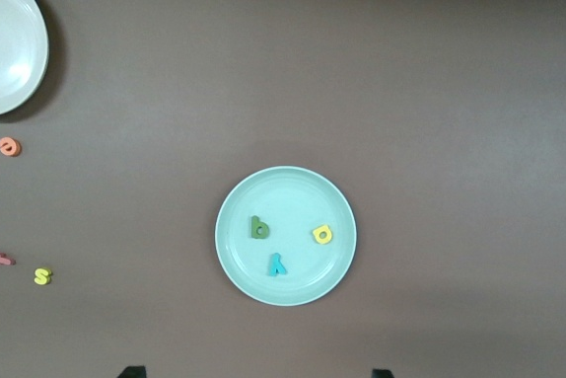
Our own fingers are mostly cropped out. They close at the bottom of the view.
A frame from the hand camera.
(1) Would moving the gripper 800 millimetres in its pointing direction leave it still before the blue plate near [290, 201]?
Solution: no
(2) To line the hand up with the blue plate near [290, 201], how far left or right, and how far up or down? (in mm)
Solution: right by 19 millimetres / up by 67 millimetres
